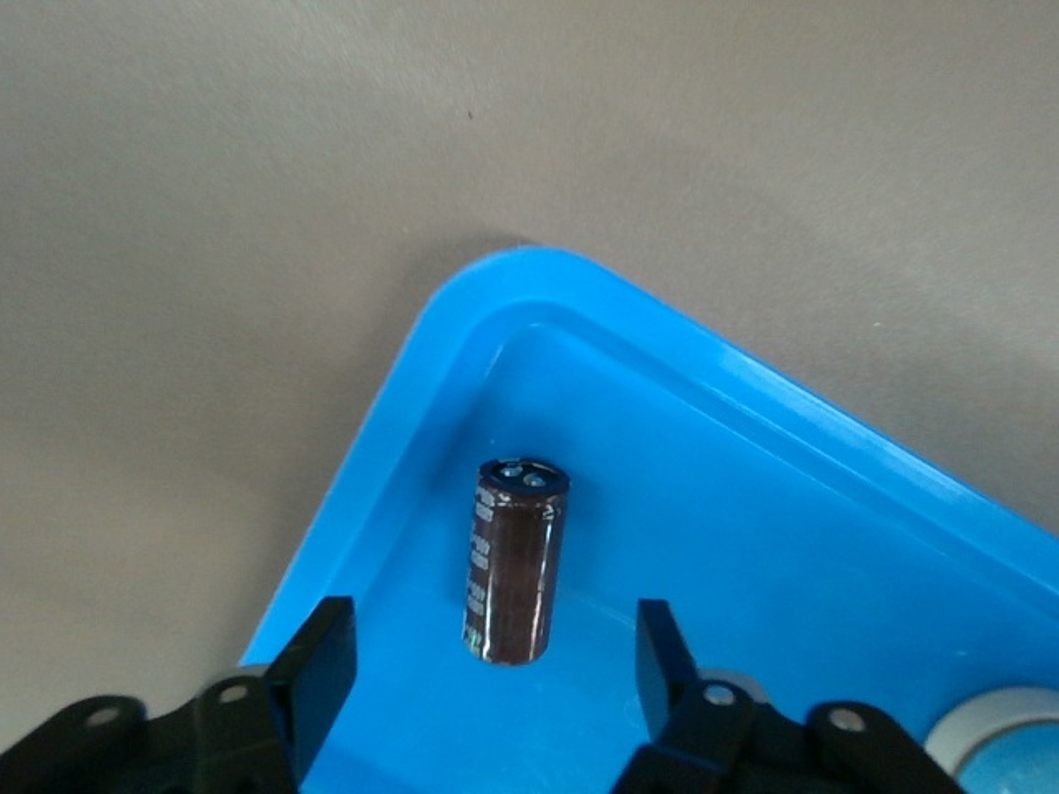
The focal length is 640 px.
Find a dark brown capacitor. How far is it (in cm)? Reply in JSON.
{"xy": [515, 558], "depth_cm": 19.5}
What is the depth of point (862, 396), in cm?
20.4
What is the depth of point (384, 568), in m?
0.230
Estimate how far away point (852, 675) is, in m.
0.229
